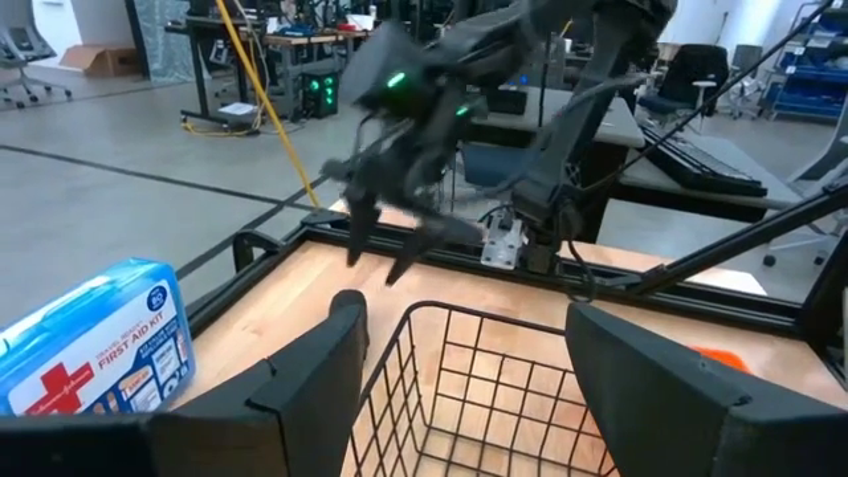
<question>Say the move that gets the fingers lined up with the basket at [484, 396]. (in cm) Use signs: + is right and up.</question>
<answer>(4.6, -24.1)</answer>
<question>Quick check: fingertips to the basket at [484, 396], along the approach axis, how far (cm)?</question>
<answer>26.0</answer>
